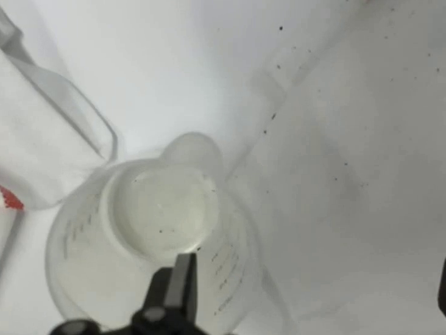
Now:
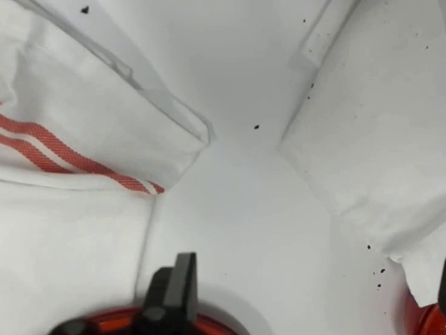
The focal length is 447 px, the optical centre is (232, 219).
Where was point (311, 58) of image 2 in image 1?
[278, 77]
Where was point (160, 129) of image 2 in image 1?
[37, 119]
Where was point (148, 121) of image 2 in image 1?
[19, 104]
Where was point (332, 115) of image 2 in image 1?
[298, 165]
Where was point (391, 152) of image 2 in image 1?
[382, 244]
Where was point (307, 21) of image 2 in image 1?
[284, 28]
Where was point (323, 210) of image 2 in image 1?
[271, 305]
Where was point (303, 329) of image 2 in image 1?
out of view
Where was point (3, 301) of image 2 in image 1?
out of view
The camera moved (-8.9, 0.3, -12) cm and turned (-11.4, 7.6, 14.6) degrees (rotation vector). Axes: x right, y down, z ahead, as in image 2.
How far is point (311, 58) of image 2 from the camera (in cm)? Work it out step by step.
In image 1: (278, 77)
Lens distortion: small
Corrected for the turn = (278, 77) rotated by (11.4, -7.6, -14.6) degrees = (168, -28)
Parallax in x = 168 − 311 = -143 px
Pixels from centre = 168 − 232 = -64 px
Depth = (focal length × move right − pixels from centre × move ahead) ÷ parallax = (447 × (-8.9) − (-64) × (-12)) ÷ (-143) = (-3978.3 − 768) ÷ (-143) = -4746.3 ÷ (-143) = 33.2 cm
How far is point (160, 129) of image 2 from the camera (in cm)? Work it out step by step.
In image 1: (37, 119)
Lens distortion: small
Corrected for the turn = (37, 119) rotated by (11.4, -7.6, -14.6) degrees = (-87, 79)
Parallax in x = -87 − 160 = -247 px
Pixels from centre = -87 − 232 = -319 px
Depth = (focal length × move right − pixels from centre × move ahead) ÷ parallax = (447 × (-8.9) − (-319) × (-12)) ÷ (-247) = (-3978.3 − 3828) ÷ (-247) = -7806.3 ÷ (-247) = 31.6 cm
